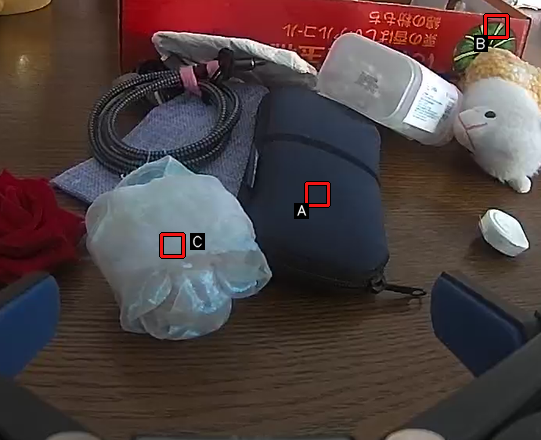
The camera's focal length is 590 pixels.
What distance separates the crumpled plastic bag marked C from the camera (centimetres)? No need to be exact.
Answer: 21 cm.
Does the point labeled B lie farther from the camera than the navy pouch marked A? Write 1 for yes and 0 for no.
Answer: 1
